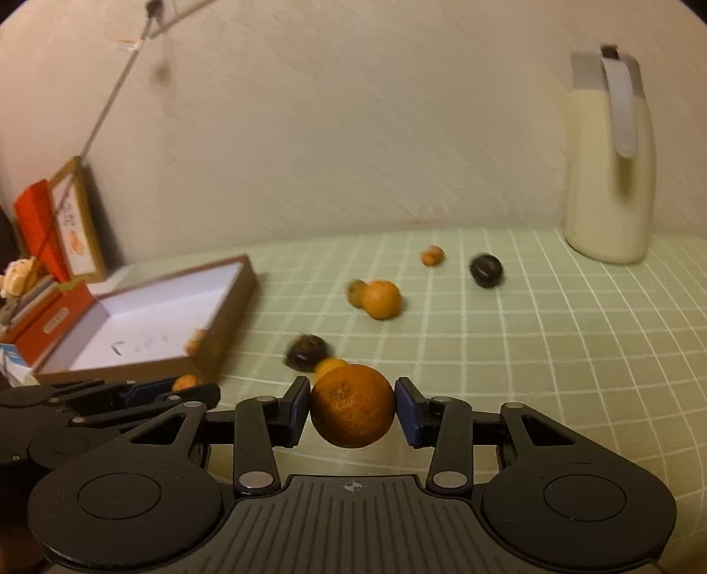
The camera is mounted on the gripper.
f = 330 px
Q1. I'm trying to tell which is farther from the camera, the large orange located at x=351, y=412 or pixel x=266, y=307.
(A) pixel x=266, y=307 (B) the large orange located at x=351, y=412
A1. A

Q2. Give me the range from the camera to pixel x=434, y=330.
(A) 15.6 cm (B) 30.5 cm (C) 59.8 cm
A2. B

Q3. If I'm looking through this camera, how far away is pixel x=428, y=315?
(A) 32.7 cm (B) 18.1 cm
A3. A

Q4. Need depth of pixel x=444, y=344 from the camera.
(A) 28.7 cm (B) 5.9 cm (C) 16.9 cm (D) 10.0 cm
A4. A

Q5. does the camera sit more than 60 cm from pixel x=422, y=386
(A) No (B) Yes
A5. A

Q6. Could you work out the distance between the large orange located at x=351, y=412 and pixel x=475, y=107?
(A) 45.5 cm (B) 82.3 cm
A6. A

